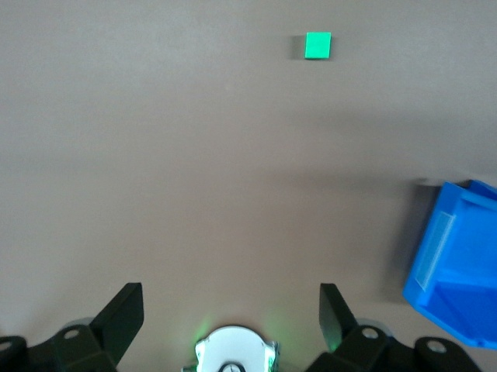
Input: Looking at this frame, how far are the fingertips from the green cube in mm? Digits only.
Output: 419
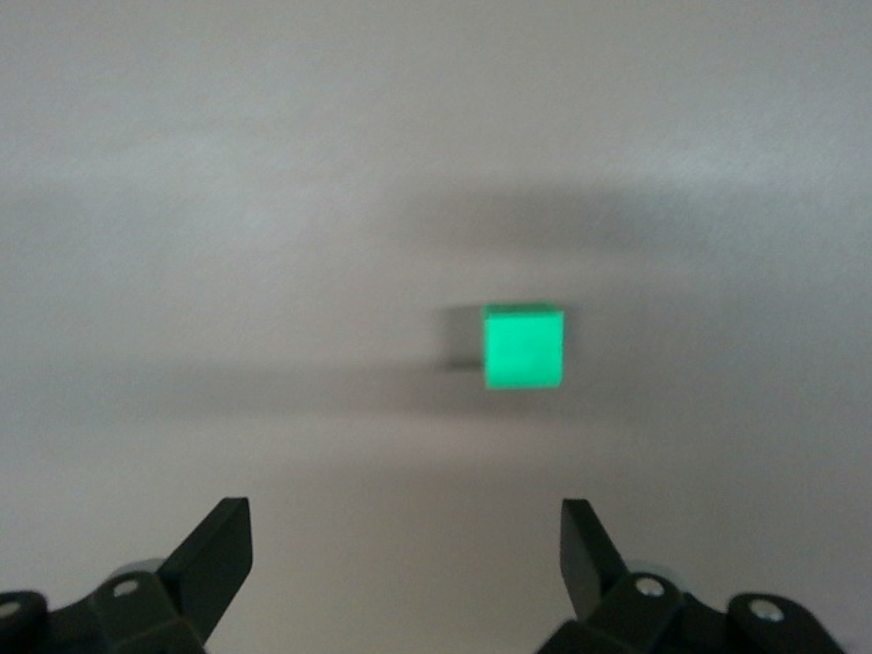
Input: Looking at this frame, how far are the fingertips from the green cube in mm? Digits only.
Output: 116
